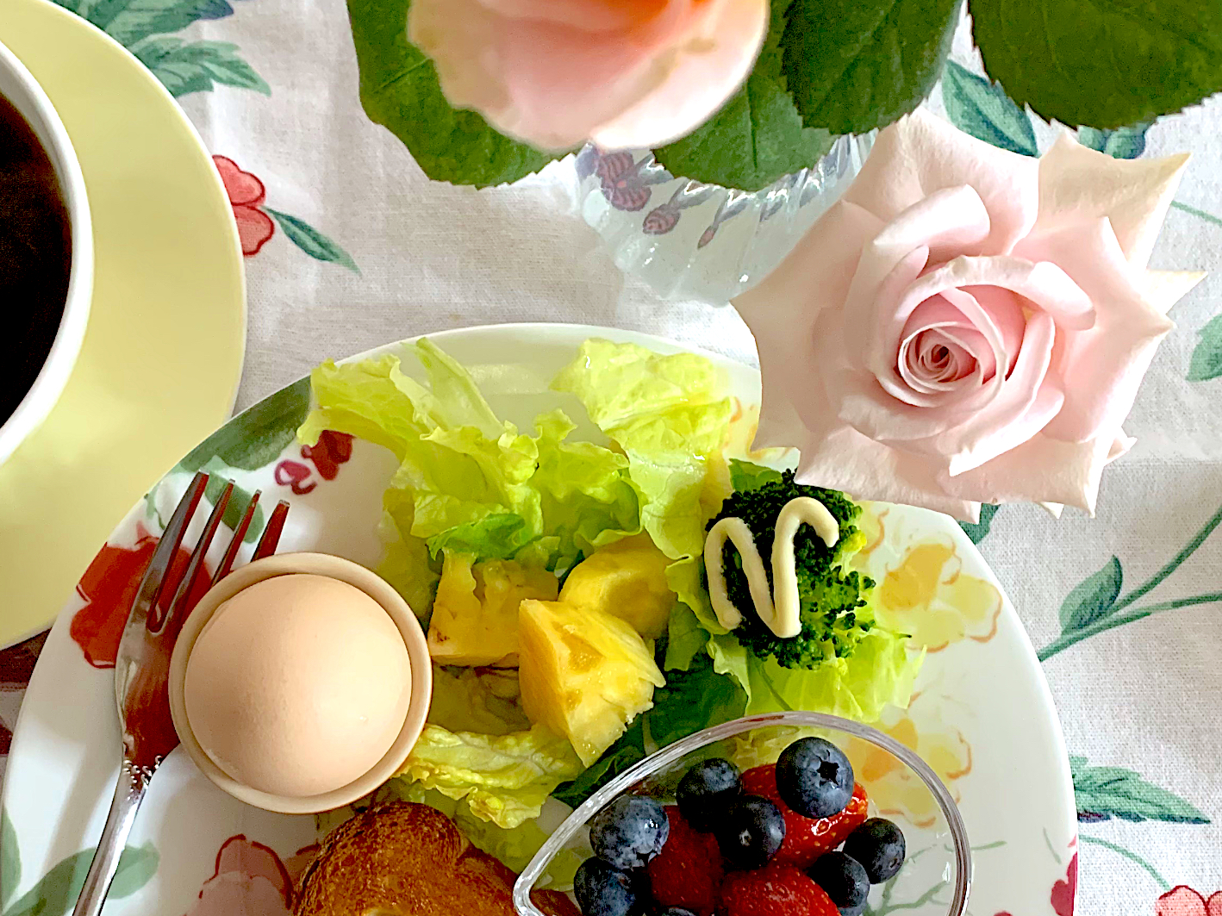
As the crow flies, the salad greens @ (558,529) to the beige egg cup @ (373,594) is 44 mm.
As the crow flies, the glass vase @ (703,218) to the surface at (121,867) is 179 mm.
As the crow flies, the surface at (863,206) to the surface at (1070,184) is 33 mm.
